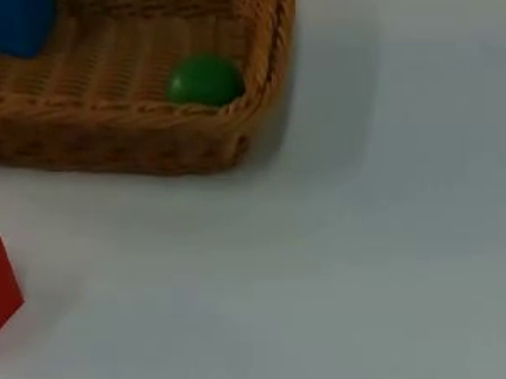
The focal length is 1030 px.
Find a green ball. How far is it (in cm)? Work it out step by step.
Location: (208, 77)
Edge pixels: (168, 80), (241, 80)
Size in pixels = 241 − 168 = 73 px
True size ≈ 4.0 cm
Depth = focal length × true size ÷ size in pixels = 1030 × 4.0 ÷ 73 = 56.4 cm
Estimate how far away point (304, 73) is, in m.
0.65
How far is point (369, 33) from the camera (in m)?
0.68
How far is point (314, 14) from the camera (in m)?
0.70
